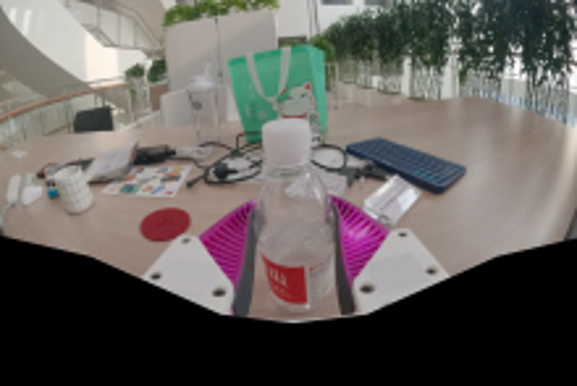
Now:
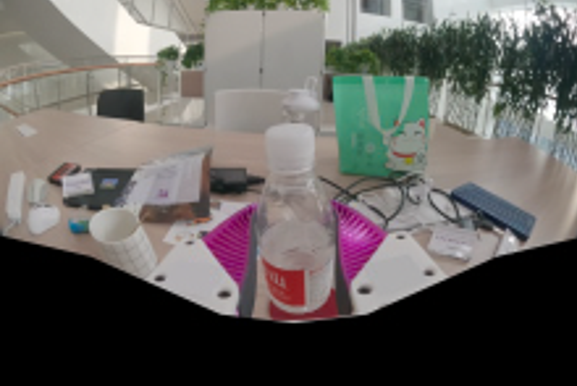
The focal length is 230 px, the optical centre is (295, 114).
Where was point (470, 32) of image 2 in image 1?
[421, 5]
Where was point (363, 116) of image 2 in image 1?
[251, 88]
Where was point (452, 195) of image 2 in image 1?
[346, 149]
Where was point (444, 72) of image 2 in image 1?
[403, 48]
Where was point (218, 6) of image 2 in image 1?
[174, 19]
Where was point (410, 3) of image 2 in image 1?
out of view
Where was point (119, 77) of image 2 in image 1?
[95, 102]
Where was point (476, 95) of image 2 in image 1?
[435, 66]
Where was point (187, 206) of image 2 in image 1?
[119, 170]
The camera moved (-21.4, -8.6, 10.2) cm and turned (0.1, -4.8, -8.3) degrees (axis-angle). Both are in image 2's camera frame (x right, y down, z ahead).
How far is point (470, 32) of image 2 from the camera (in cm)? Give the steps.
In image 1: (421, 5)
Lens distortion: too large to triangulate
Estimated depth: about 200.5 cm
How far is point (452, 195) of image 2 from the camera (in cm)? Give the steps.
In image 1: (346, 149)
Lens distortion: too large to triangulate
Estimated depth: about 41.3 cm
